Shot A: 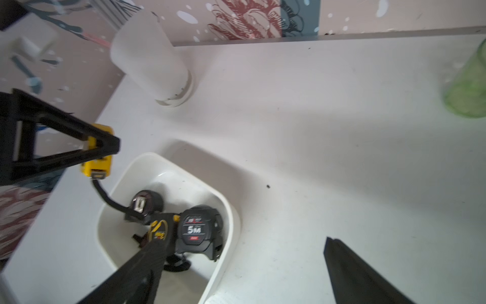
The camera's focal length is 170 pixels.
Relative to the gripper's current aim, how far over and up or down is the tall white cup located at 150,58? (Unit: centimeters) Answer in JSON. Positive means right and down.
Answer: {"right_cm": -18, "down_cm": -9}
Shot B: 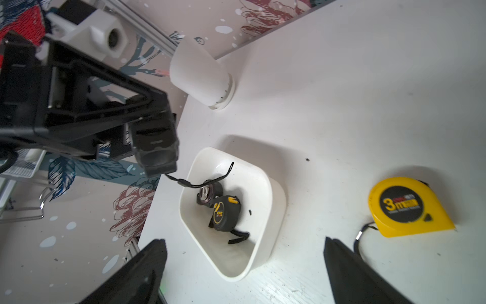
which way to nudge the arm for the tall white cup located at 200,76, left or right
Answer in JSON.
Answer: {"result": "left"}
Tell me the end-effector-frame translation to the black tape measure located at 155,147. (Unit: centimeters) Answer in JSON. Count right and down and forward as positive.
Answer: {"right_cm": -7, "down_cm": -3, "forward_cm": 6}
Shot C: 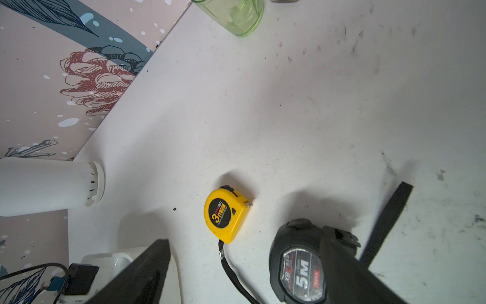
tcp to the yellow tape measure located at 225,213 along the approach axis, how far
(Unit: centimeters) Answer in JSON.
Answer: {"result_cm": 10}
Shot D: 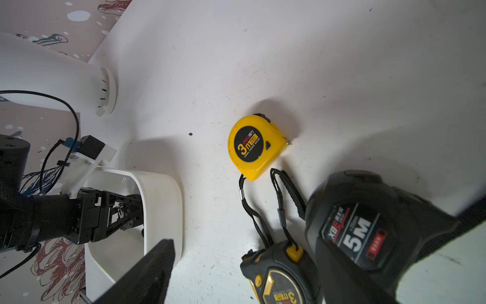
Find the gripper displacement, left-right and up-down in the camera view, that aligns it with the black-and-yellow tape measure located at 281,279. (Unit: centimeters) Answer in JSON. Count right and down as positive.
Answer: {"right_cm": 3, "down_cm": 7}
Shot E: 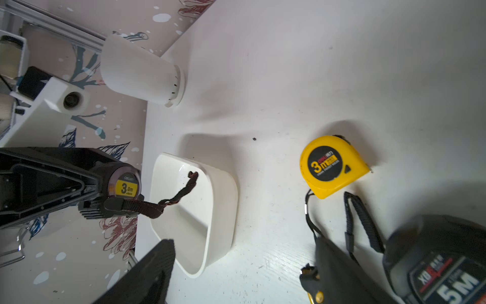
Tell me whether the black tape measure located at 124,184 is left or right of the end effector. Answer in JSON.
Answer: {"result": "left"}
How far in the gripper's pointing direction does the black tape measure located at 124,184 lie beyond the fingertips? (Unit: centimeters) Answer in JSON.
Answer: {"result_cm": 9}
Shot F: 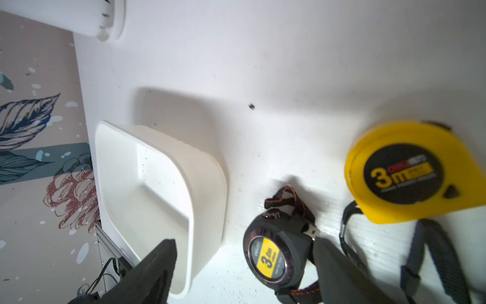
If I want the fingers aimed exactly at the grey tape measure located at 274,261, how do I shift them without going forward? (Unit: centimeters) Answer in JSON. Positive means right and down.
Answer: {"right_cm": 2, "down_cm": 5}
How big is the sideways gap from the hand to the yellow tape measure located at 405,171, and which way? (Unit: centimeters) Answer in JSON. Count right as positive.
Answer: {"right_cm": 9}
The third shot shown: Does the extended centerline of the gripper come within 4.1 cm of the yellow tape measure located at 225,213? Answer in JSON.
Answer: {"result": false}
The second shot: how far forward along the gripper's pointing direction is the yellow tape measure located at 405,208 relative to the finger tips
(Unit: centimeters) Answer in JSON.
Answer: {"result_cm": 7}
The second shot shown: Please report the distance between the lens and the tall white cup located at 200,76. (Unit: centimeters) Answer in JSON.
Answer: {"result_cm": 42}
